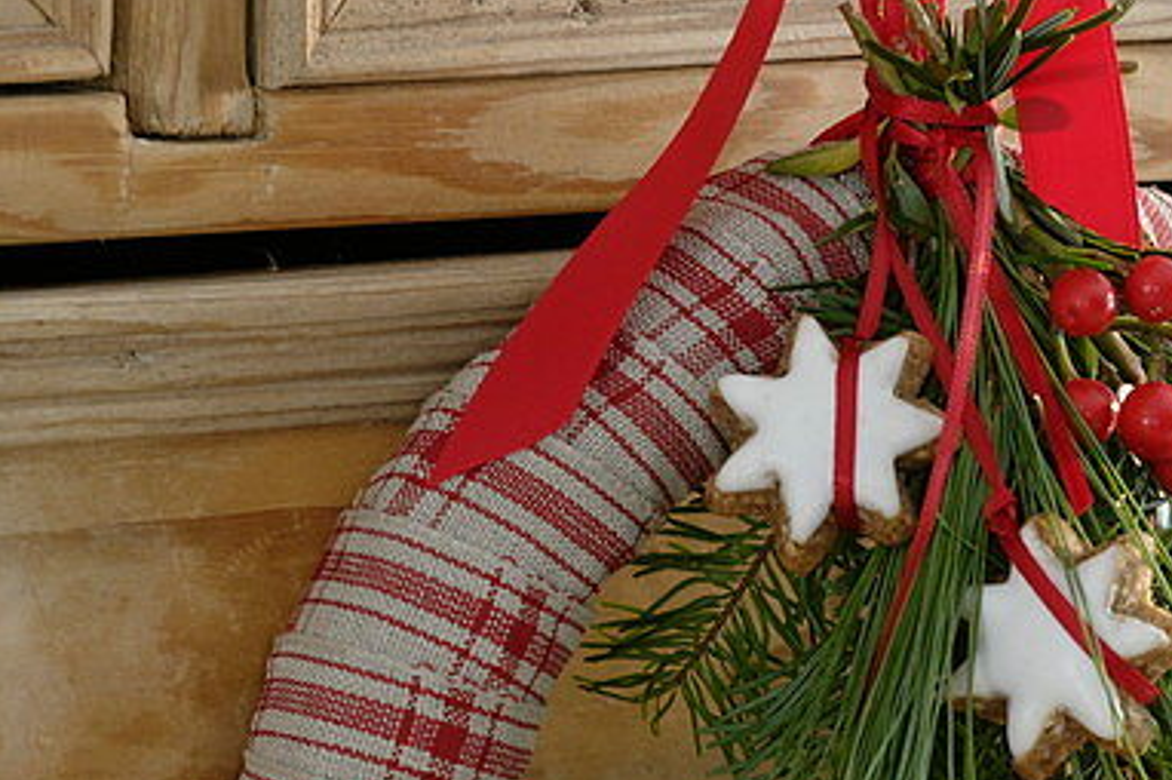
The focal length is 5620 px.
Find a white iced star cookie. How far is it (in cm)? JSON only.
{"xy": [808, 443], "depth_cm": 118.0}
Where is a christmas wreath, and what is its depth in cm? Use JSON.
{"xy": [900, 704], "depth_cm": 116.8}
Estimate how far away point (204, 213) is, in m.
1.231
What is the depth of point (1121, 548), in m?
1.169
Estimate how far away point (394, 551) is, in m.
1.208
